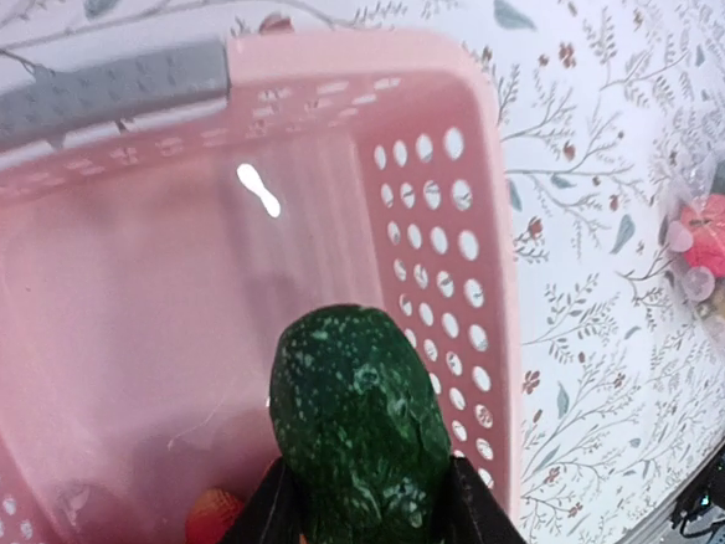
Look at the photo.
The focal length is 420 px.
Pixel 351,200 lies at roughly 17.6 cm from the camera.
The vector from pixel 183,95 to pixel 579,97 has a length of 23.1 cm.
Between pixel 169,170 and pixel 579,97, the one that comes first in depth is pixel 169,170.
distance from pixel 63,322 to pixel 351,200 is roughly 13.1 cm
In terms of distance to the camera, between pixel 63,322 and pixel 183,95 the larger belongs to pixel 63,322.
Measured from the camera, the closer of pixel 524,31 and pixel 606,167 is pixel 524,31.
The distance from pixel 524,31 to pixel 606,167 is 10.2 cm.
